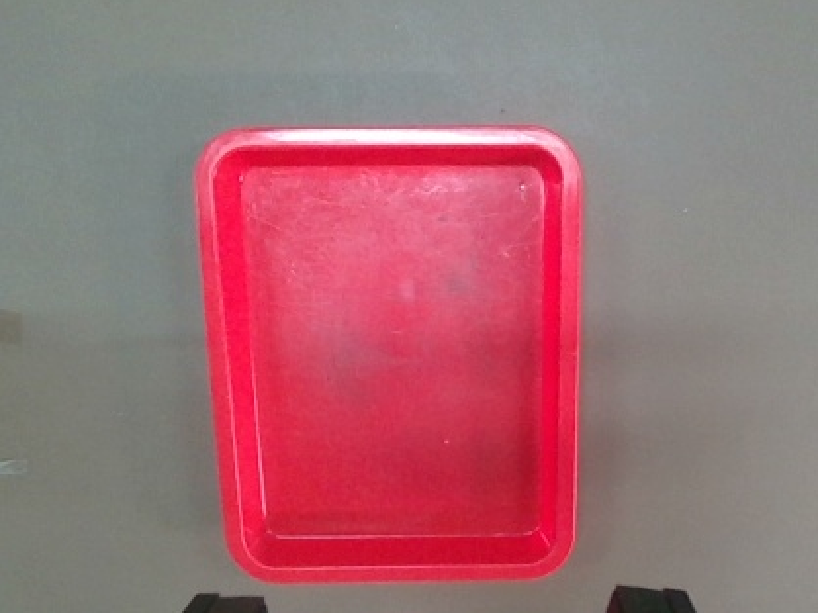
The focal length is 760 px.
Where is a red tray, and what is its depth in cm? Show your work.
Pixel: (386, 155)
Endpoints: (388, 130), (393, 580)
Size in the image = √((393 - 388)² + (580 - 130)²) = 450 px
True size ≈ 33.2 cm
Depth = focal length · true size / size in the image = 760 · 33.2 / 450 = 56.1 cm
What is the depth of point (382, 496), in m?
0.595
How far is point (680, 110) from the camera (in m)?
0.535
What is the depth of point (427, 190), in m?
0.543
